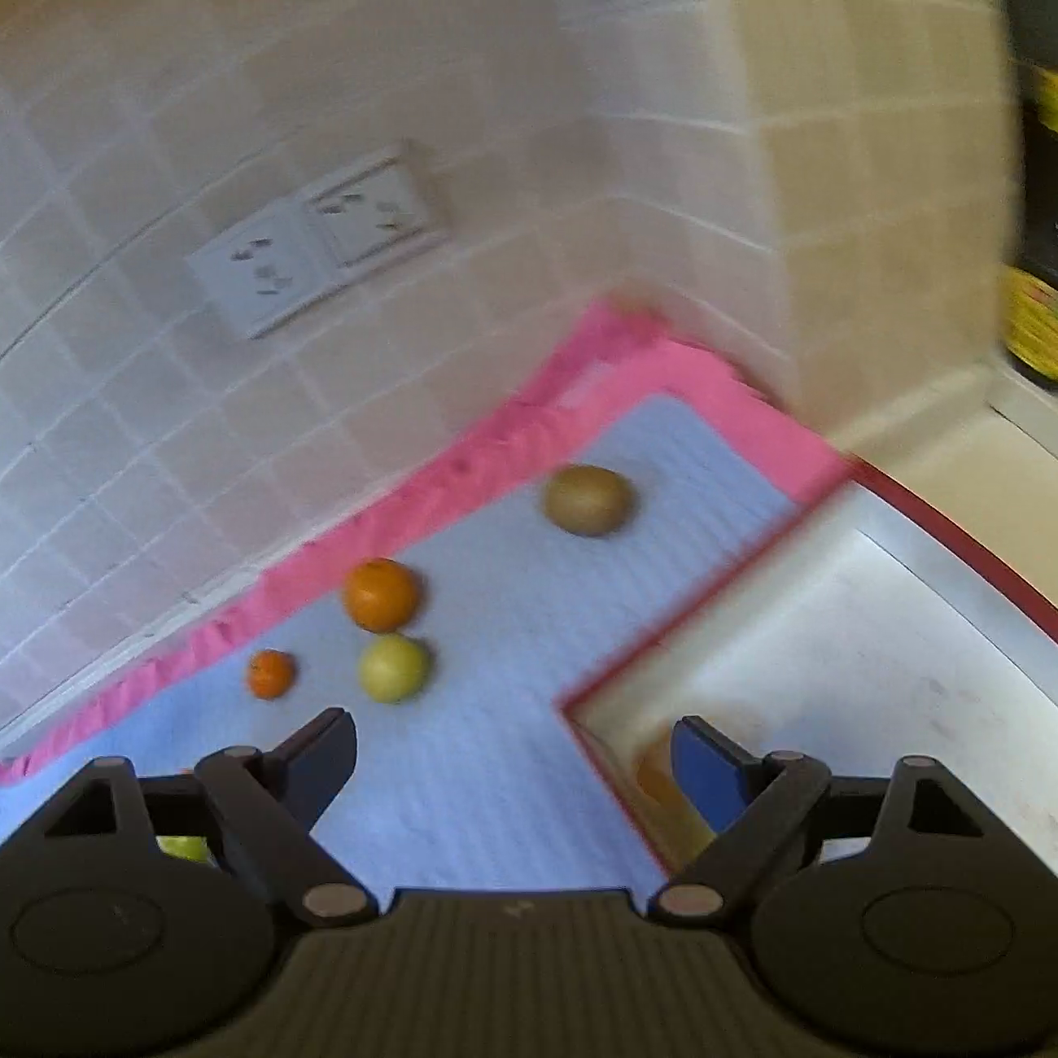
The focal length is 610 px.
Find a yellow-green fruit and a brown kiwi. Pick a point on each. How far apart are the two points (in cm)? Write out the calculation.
Yellow-green fruit: at (393, 666), depth ≈ 39.6 cm
Brown kiwi: at (588, 499), depth ≈ 42.2 cm
Difference across the image ≈ 17.4 cm
Depth difference = 42.2 - 39.6 = 2.6 cm
Total distance = √(difference across the image² + depth difference²) = √(17.4² + 2.6²) = 17.6 cm
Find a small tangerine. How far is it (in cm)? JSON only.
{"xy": [270, 673], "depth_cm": 44.7}
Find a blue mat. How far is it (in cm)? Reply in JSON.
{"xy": [513, 772], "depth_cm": 35.1}
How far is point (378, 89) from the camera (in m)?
0.32
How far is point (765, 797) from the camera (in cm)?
7.7
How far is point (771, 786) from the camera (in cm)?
8.0
